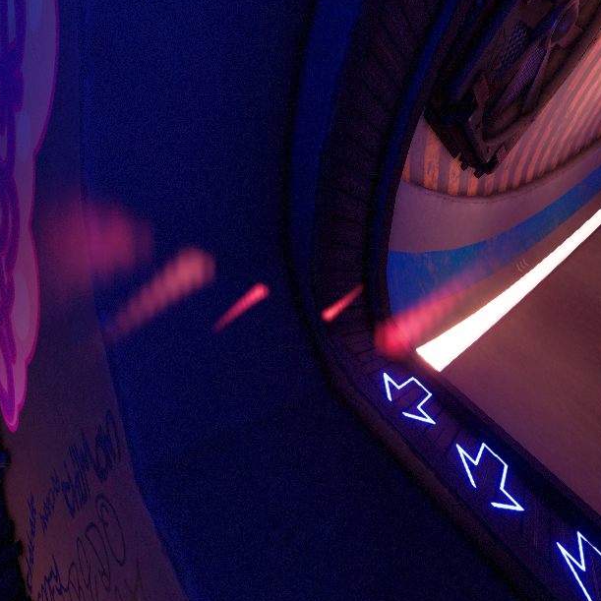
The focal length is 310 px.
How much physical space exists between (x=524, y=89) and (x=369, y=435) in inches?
437

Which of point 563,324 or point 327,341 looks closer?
point 327,341

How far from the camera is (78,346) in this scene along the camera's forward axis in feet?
9.05

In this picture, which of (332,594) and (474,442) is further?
(474,442)

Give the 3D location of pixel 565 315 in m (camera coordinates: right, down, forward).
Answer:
(11.95, 0.68, 14.26)

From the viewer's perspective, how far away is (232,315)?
348 centimetres

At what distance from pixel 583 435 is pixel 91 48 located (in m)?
12.0

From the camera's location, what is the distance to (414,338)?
24.4 ft

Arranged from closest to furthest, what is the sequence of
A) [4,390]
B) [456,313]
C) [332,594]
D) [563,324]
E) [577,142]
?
[332,594] < [4,390] < [456,313] < [563,324] < [577,142]

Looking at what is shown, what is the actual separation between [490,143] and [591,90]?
472 inches

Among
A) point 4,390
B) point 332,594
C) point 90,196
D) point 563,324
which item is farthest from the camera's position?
point 563,324

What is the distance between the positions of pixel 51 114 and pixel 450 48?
6.66m

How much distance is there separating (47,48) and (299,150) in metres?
2.76

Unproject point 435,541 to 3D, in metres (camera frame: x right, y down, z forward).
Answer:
(1.30, 2.33, 3.01)

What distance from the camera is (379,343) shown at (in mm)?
5784

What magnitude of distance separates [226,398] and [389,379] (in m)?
3.00

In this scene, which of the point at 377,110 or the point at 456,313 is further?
the point at 456,313

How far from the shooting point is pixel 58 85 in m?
2.80

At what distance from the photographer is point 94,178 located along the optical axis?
2631 millimetres

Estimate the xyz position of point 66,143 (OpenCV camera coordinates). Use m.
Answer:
(-2.03, -1.36, 2.74)

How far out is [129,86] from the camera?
2.79 m

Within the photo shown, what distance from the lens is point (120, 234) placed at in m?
2.76

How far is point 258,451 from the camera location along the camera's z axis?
282 centimetres
